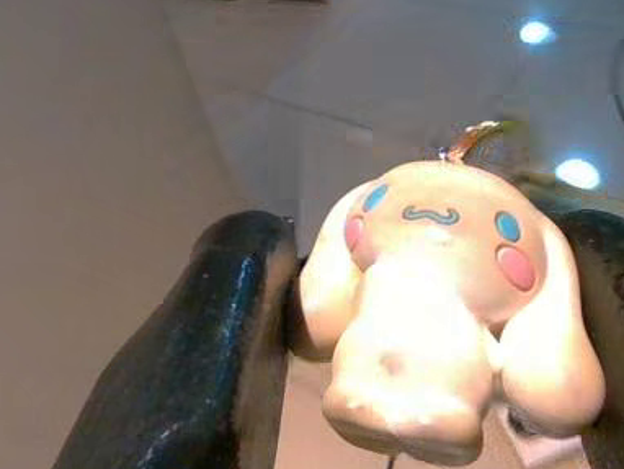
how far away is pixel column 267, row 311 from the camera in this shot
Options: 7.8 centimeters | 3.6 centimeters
7.8 centimeters
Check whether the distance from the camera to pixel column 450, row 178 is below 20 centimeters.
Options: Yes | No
Yes
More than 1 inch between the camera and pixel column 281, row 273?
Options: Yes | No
Yes
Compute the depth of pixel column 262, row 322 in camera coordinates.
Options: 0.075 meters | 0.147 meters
0.075 meters
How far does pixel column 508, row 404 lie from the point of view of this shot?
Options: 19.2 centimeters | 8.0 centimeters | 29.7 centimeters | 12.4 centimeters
8.0 centimeters
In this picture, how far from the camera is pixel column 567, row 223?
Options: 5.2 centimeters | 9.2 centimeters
9.2 centimeters
